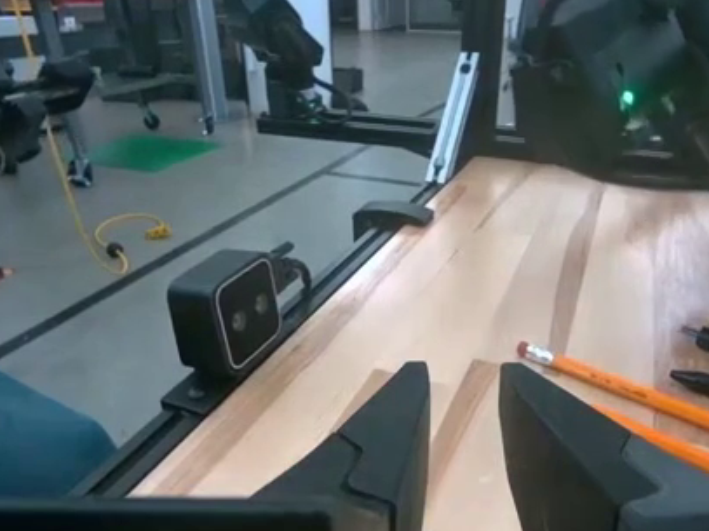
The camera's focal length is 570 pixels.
[request] Work out how far the spot at pixel (474, 190) is from the camera's viewpoint. [millimetres] Just the number.
[reply] 525
[request] The spot at pixel (53, 263) is how far from the camera, in millimetres? Just the number.
[reply] 2341
[request] distance the spot at pixel (567, 54) and the spot at pixel (474, 190)
[millimetres] Just the number.
[reply] 288
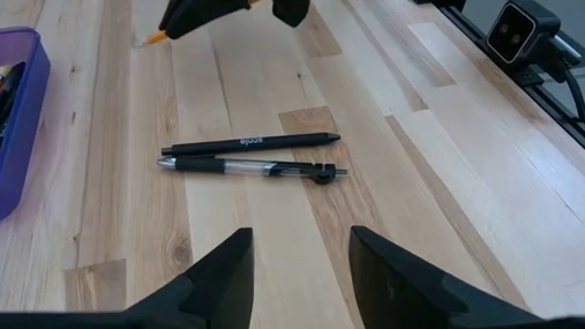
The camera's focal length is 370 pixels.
[request] Work out how far the spot at pixel (540, 61) is from the camera's viewpoint. [millimetres] Just the number.
[reply] 359
[request] The spot at pixel (542, 2) is how far from the camera, in millimetres? Just the number.
[reply] 2179
[request] distance the spot at pixel (166, 234) and the spot at pixel (294, 129)
[millimetres] Just the number.
[reply] 138
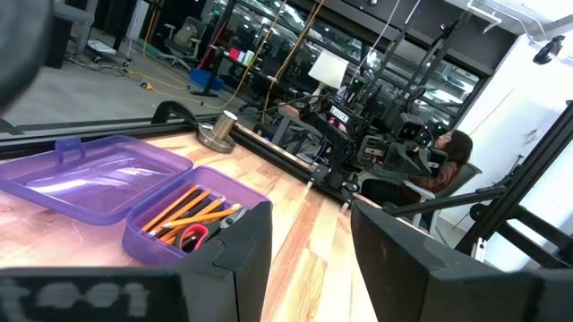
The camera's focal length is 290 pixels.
[request] Work out how far the spot at pixel (17, 124) is from the camera's viewpoint. [millimetres] Just the number.
[reply] 1671
[request] The spot at pixel (165, 115) is how far from the camera, in millimetres? Just the number.
[reply] 682
[request] distance the spot at pixel (17, 124) and the spot at pixel (241, 53)
[millimetres] Just the number.
[reply] 2722
